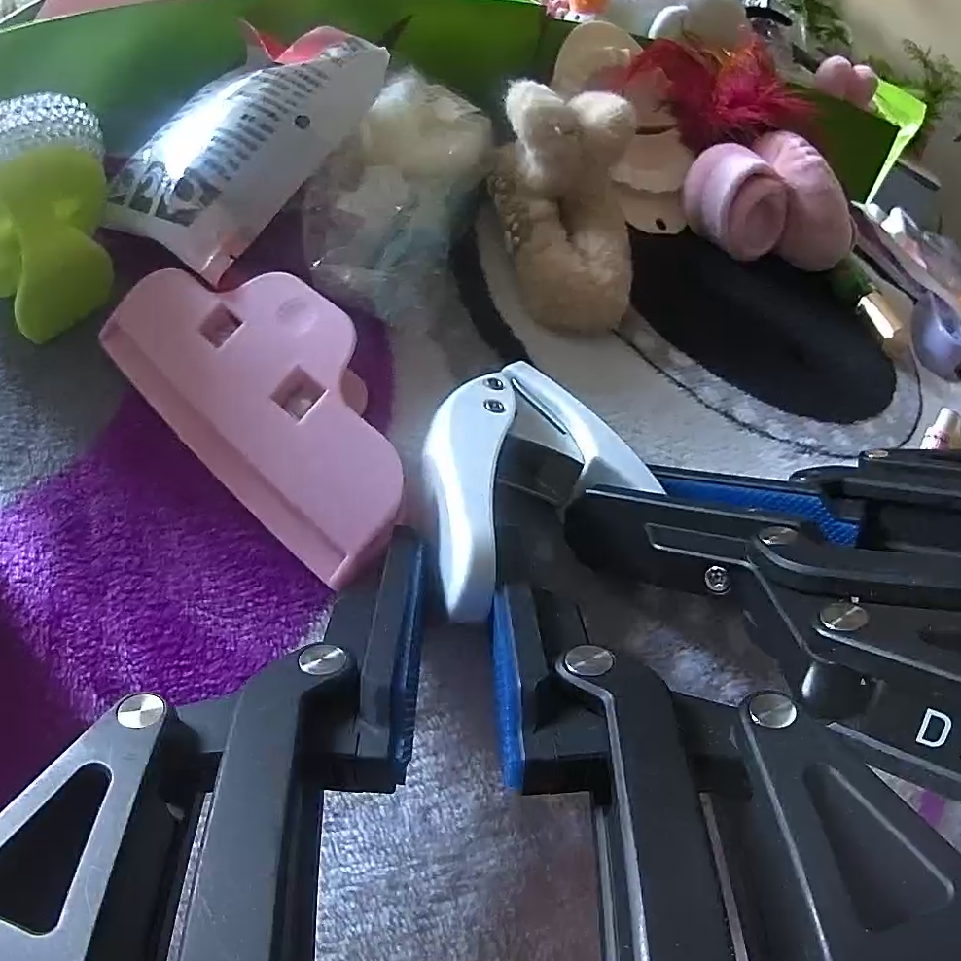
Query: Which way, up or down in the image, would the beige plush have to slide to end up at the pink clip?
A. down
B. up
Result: A
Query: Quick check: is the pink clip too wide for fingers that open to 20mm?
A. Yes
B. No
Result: A
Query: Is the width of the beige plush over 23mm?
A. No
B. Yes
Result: B
